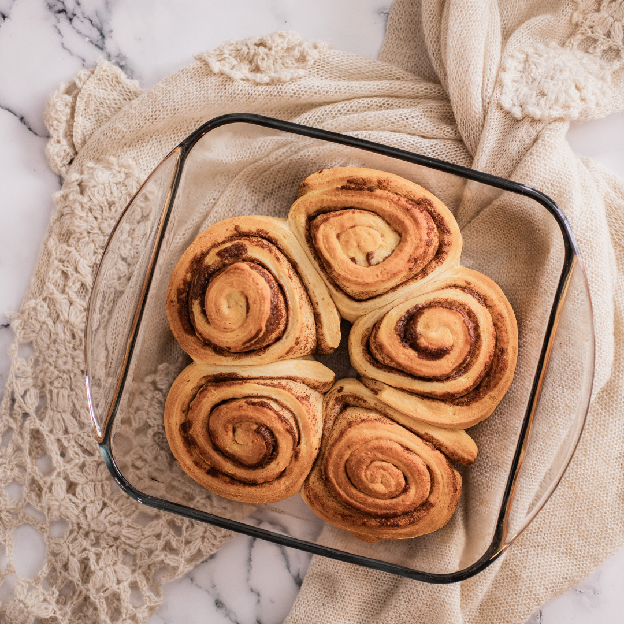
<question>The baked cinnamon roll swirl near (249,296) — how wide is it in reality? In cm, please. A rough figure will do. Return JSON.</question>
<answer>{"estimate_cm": 9}</answer>
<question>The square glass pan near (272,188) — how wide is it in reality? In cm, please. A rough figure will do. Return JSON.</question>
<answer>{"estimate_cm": 27}</answer>
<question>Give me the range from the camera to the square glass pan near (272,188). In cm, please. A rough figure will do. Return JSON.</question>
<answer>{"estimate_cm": 48}</answer>
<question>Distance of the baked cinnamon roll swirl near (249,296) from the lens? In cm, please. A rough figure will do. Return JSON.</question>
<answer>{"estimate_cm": 43}</answer>
